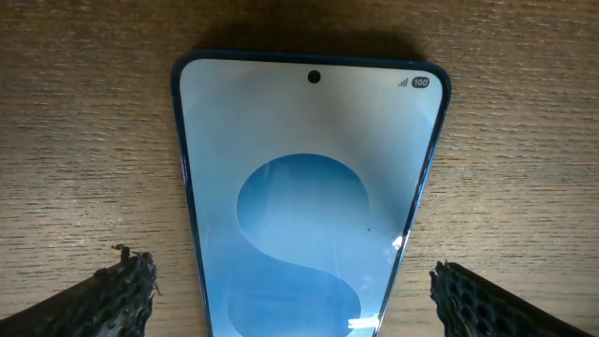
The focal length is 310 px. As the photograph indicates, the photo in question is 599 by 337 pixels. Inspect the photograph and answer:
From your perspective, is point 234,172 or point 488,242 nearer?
point 234,172

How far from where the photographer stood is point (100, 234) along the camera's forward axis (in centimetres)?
11.5

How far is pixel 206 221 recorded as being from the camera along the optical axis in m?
0.103

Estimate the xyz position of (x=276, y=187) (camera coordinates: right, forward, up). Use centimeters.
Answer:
(-0.7, 9.7, -0.6)

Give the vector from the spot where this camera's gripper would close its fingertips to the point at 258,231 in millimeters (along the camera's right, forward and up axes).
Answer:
(-13, 9, 12)

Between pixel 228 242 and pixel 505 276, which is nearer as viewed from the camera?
pixel 228 242

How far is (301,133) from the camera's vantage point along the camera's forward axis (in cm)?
8.8

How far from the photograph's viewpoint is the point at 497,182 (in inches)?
4.30

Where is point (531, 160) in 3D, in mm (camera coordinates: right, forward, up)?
(81, 105, 3)

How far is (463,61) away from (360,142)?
3.9cm

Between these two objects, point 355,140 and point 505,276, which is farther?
point 505,276

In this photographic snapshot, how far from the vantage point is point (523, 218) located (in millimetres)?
118

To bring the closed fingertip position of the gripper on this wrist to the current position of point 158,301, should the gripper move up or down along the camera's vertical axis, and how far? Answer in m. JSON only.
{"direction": "down", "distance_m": 0.025}

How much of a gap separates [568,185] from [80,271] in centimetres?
19.3

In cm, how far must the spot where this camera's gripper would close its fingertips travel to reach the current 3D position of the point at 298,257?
1.6

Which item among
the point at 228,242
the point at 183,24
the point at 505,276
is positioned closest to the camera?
the point at 183,24

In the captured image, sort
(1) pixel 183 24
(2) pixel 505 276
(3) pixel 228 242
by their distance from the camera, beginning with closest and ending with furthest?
(1) pixel 183 24 → (3) pixel 228 242 → (2) pixel 505 276

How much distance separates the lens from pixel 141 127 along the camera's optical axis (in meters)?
0.095

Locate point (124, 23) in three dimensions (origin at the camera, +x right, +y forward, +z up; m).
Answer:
(-0.048, 0.081, 0.039)

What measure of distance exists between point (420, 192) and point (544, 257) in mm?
76

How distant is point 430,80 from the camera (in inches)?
3.19

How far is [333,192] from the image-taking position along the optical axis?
98mm

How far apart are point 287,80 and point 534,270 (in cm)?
13.6

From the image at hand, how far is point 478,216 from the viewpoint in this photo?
4.59 inches

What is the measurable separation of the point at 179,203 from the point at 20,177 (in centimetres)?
5.3

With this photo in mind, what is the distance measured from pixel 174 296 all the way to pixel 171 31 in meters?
0.107

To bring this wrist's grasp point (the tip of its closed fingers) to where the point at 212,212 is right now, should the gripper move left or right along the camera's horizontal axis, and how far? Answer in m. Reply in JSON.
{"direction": "left", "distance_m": 0.028}
